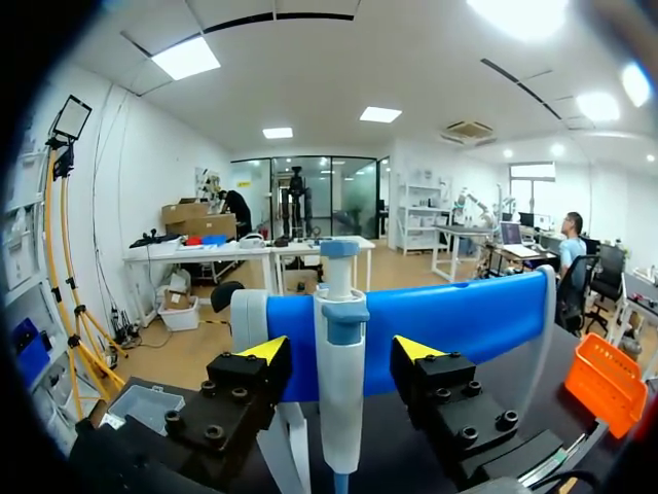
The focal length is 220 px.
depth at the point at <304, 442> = 8.8 in
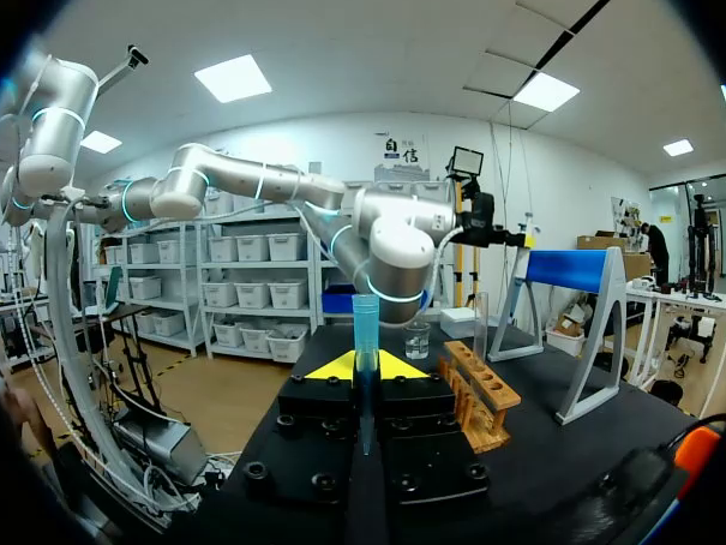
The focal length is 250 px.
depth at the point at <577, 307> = 83.8 in
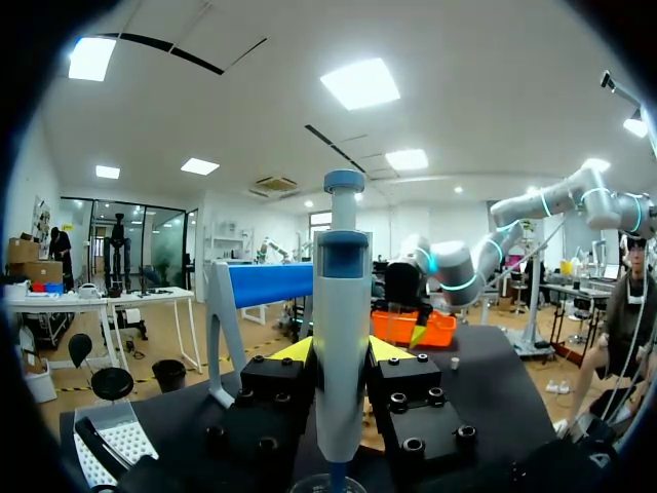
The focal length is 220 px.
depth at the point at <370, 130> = 94.9 in
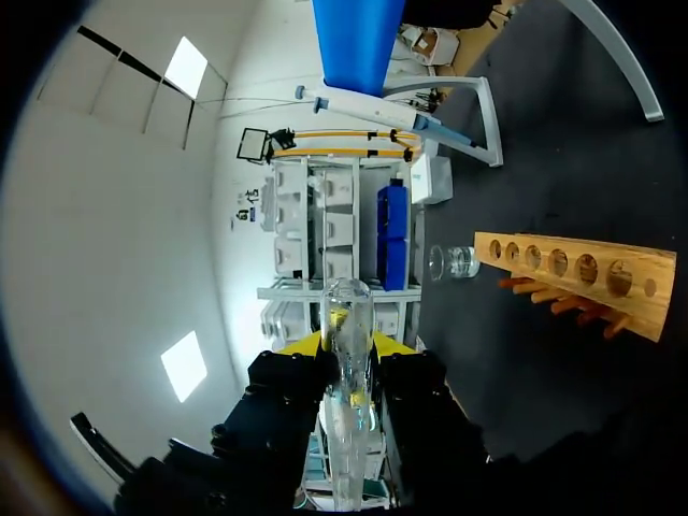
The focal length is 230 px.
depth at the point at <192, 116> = 65.3 in
